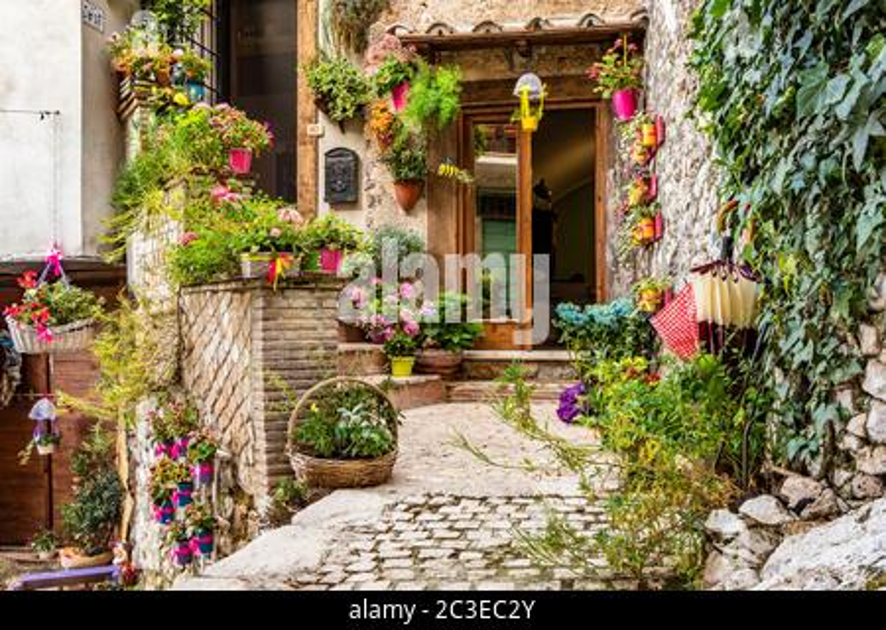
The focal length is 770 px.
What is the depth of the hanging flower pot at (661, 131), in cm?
633.2
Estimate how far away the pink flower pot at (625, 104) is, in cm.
754.3
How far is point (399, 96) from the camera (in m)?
8.31
